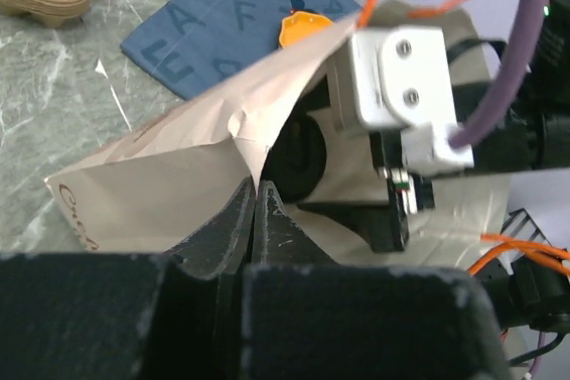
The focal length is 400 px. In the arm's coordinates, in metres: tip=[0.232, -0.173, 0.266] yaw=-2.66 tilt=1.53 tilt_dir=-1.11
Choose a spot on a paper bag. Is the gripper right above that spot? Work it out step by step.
Paper bag: pixel (152, 185)
Spot straight below the gripper: (116, 318)
Offset right in the image ≈ -0.030 m (measured in the arm's xy plane; from this camera angle, the point appears right of the landing spot)
Offset up in the image ≈ 0.017 m
Image right, in the arm's axes = (cos(yaw), sin(yaw)) = (cos(-2.66), sin(-2.66)) = (-0.886, -0.463)
Image up, in the arm's axes = (-sin(yaw), cos(yaw)) = (0.463, -0.886)
Move = offset right · image right + offset up · image up = -0.030 · (-0.886, -0.463) + 0.017 · (0.463, -0.886) = (0.034, -0.001) m
Goal = tip + move = (0.232, -0.173) + (0.034, -0.001) = (0.266, -0.174) m
Distance to move = √(0.034² + (-0.001)²) = 0.034 m
Lined up (within 0.02 m)? 0.034 ≥ 0.02, so no
